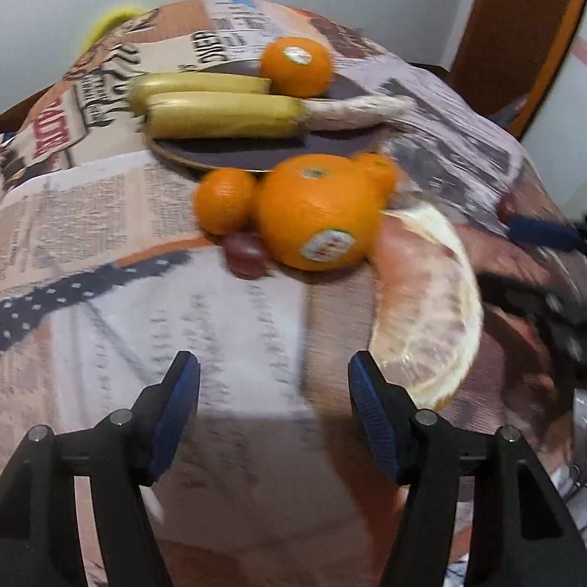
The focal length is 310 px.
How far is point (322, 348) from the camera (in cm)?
12.6
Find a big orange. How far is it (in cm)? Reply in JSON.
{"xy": [318, 214], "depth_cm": 12.2}
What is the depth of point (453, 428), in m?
0.069
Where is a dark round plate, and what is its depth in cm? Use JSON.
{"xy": [249, 154], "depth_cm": 19.5}
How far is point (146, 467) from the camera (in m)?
0.060
